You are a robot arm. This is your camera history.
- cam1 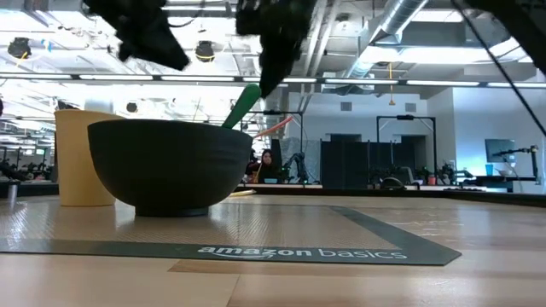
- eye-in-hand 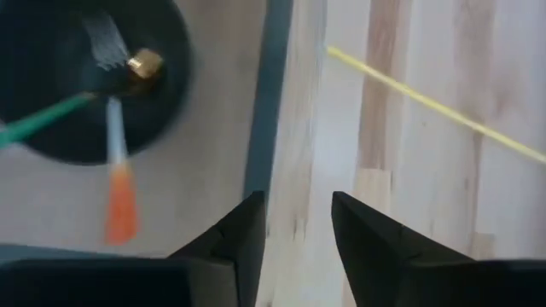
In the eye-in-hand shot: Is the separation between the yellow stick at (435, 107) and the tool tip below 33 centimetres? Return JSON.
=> {"estimate": true}
